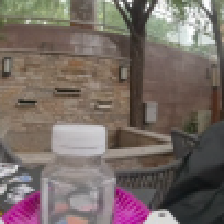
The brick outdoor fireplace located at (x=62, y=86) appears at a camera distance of 3.06m.
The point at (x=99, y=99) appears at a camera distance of 3.34m.
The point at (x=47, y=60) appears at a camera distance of 2.93m.
